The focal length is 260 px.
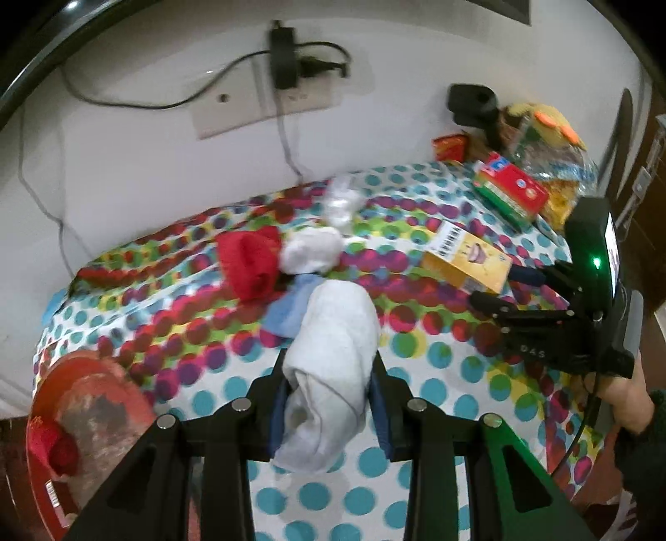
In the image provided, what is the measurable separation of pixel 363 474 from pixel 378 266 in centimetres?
19.6

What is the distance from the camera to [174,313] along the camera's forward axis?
240 mm

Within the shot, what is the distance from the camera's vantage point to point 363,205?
31.0 centimetres

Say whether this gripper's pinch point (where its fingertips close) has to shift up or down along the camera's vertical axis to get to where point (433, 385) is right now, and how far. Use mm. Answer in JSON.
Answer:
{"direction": "down", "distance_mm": 47}

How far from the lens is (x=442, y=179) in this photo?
13.84 inches

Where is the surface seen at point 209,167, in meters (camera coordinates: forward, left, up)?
(0.278, 0.153, 0.154)

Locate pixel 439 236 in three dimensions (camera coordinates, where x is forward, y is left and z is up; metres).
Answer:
(0.238, -0.112, 0.050)

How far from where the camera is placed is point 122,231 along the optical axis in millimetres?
279

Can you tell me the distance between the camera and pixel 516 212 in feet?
0.87

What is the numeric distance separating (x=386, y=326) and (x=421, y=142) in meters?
0.32

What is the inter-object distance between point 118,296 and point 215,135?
0.805 feet

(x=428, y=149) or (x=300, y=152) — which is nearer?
(x=300, y=152)

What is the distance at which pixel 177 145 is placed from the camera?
0.23 meters

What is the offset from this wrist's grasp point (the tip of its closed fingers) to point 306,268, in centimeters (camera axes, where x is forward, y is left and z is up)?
(10.0, 1.9, 5.1)

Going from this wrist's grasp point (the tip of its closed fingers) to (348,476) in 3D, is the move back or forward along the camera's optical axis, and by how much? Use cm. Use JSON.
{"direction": "forward", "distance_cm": 2.0}

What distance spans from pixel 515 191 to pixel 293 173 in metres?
0.32

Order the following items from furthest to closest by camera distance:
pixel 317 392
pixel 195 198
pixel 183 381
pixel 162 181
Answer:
pixel 195 198 > pixel 162 181 > pixel 183 381 > pixel 317 392

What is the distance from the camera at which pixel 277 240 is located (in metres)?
0.28

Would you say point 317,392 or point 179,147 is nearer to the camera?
point 317,392

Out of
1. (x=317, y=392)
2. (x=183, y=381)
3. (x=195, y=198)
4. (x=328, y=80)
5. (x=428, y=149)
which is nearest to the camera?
(x=317, y=392)

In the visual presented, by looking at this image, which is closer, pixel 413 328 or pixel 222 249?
pixel 413 328

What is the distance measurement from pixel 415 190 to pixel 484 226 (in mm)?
111

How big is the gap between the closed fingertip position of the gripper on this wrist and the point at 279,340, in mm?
100

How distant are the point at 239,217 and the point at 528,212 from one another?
389mm

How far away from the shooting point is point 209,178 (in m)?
0.29

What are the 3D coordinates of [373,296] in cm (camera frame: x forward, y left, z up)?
(24.1, -4.2, -0.9)

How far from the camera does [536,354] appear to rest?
134 mm
